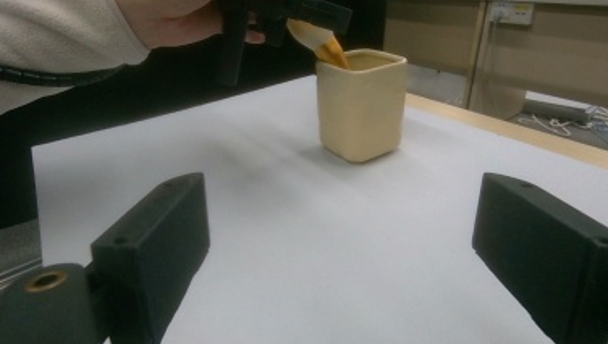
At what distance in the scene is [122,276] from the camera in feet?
0.207

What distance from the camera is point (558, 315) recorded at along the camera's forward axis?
0.243 ft

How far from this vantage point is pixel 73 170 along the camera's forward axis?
430 mm

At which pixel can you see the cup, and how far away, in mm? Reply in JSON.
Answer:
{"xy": [361, 109], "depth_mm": 369}

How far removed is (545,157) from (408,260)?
0.247m

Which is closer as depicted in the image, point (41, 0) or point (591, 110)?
point (41, 0)

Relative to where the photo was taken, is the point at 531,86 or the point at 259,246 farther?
the point at 531,86

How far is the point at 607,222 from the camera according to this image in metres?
0.302

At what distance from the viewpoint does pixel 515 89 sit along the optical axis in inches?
78.23

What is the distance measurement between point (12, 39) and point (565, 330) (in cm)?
39.9

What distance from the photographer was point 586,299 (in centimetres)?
6.8

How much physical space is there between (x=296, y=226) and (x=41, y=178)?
1.060 feet

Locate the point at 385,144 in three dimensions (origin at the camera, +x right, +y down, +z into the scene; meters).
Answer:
(0.095, -0.032, 0.406)

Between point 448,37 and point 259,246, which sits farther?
point 448,37

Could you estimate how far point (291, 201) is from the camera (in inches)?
13.96

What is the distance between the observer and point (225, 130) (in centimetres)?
51.2

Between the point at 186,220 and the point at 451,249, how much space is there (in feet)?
0.844

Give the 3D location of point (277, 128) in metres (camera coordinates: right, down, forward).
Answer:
(-0.038, -0.063, 0.506)
